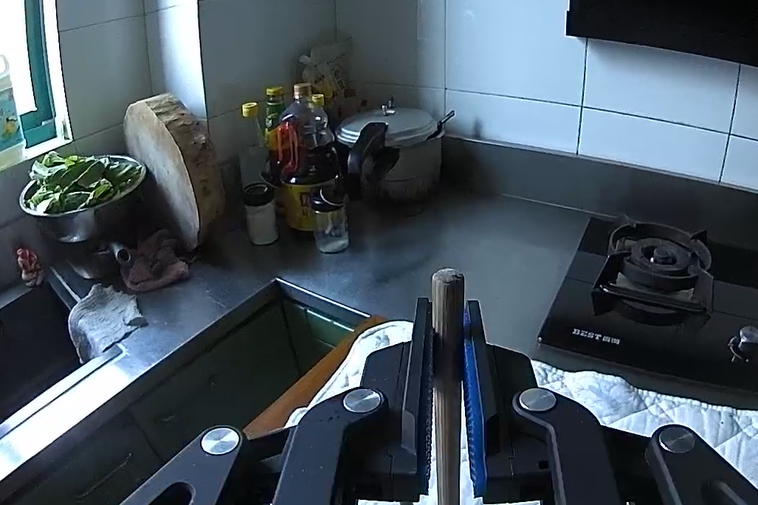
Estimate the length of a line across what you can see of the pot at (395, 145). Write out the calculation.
Physical size ≈ 20.1 cm
Edge pixels: (380, 198), (398, 108)
Apparent size = √((398 − 380)² + (198 − 108)²) = 92 px
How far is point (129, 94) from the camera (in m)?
0.886
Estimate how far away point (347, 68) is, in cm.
115.0
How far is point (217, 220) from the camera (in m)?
0.758
